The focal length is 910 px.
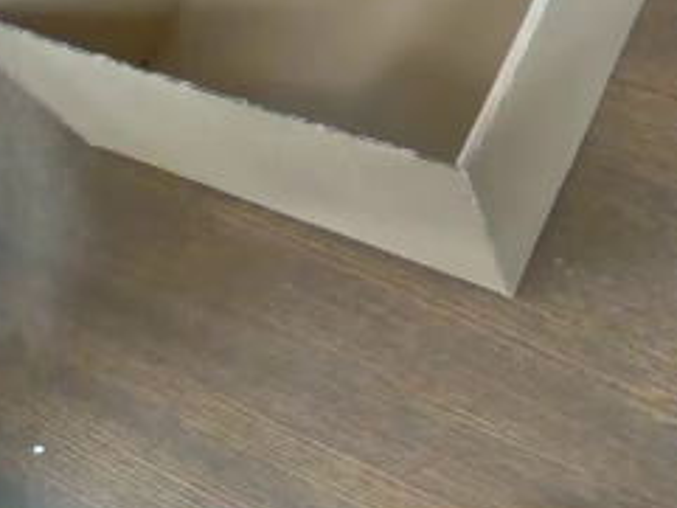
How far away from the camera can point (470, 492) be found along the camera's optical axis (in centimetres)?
29.7

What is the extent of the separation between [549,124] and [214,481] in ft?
0.56

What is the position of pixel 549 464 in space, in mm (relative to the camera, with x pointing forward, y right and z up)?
(293, 68, -68)

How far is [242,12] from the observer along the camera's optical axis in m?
0.39

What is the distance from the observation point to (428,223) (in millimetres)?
274

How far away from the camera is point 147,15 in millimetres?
387

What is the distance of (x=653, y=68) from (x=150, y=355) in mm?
214

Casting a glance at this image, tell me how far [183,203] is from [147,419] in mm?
87

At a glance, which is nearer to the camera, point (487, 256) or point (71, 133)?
point (487, 256)

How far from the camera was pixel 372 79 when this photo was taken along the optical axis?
360 mm

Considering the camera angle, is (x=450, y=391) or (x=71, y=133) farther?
(x=71, y=133)

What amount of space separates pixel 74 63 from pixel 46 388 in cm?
13.9

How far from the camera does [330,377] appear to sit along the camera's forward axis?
325mm

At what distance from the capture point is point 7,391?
36.4 cm

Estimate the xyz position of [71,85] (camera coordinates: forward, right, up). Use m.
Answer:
(0.311, -0.090, 0.057)

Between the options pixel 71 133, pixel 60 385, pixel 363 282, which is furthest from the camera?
pixel 71 133

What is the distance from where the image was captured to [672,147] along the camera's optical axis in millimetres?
315

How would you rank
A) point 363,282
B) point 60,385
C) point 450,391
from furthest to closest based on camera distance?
1. point 60,385
2. point 363,282
3. point 450,391

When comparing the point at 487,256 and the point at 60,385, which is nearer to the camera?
the point at 487,256

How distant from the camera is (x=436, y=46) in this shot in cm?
35.6

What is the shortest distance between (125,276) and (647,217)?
0.654 ft

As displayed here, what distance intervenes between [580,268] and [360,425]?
0.304 ft

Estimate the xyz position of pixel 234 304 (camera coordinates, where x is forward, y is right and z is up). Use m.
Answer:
(0.346, -0.039, -0.019)
